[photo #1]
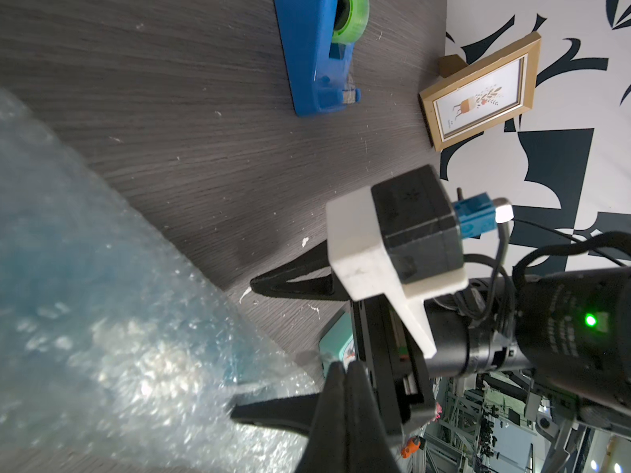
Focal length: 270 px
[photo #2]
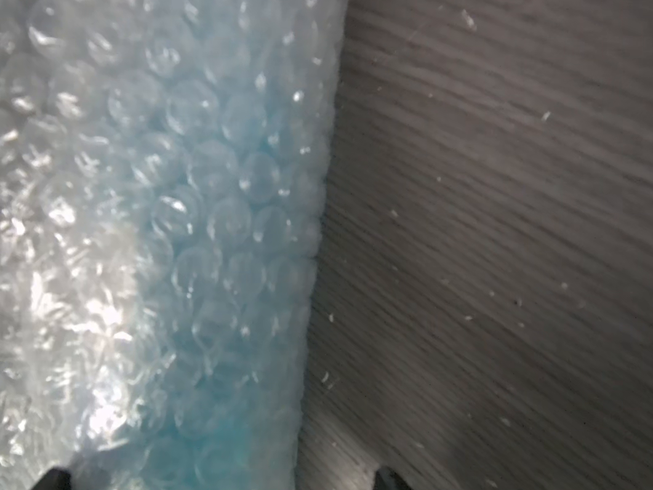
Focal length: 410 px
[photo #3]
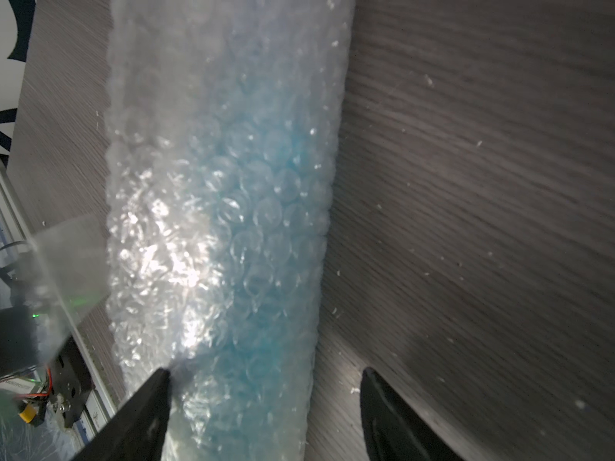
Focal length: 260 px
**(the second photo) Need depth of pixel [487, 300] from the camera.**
11.6 centimetres

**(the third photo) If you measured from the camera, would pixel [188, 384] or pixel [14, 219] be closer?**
pixel [188, 384]

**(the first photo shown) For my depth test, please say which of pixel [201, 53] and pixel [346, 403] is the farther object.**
pixel [201, 53]

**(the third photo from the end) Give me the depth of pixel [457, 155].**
67.1 centimetres

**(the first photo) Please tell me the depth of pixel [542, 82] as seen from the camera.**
53.6 centimetres

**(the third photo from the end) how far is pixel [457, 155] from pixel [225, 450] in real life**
74.2 centimetres

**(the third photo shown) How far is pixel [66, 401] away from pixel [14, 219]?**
27.5 centimetres

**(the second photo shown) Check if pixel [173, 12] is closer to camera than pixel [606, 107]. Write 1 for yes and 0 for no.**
1

